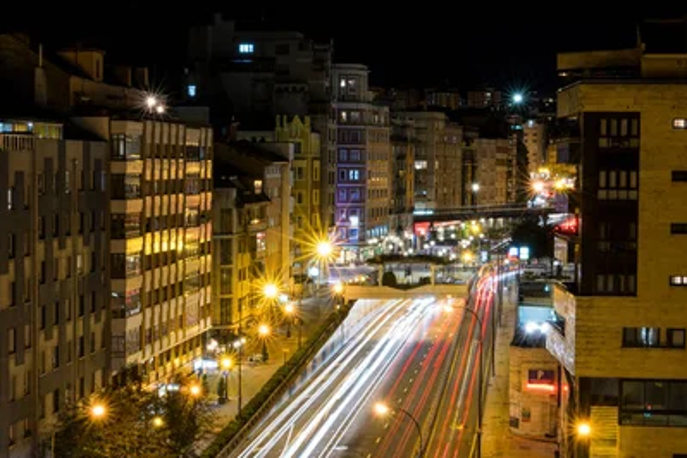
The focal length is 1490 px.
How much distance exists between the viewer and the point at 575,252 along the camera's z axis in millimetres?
69938

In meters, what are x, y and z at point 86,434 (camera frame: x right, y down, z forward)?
(-10.46, 8.39, 60.33)

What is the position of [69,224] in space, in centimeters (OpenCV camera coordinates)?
(-1250, -20, 6779)

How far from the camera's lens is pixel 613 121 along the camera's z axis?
66885 millimetres

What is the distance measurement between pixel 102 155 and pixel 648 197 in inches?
1036

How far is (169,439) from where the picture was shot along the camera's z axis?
213 feet

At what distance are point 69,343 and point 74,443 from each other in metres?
7.11

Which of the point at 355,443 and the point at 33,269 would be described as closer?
the point at 33,269

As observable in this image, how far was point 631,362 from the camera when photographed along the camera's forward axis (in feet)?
217

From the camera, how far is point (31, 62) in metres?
78.4

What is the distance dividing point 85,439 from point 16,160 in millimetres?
11638

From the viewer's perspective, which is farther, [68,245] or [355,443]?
[355,443]

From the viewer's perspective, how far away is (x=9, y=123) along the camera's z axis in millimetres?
63074

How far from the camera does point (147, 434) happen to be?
61683mm

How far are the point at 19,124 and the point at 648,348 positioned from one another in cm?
2918

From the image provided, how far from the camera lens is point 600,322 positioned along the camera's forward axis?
219ft

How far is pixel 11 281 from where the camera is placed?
195 ft

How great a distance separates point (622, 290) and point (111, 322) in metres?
25.1

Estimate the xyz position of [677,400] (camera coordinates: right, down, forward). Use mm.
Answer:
(14592, 7492, 65501)

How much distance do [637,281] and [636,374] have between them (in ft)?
13.6
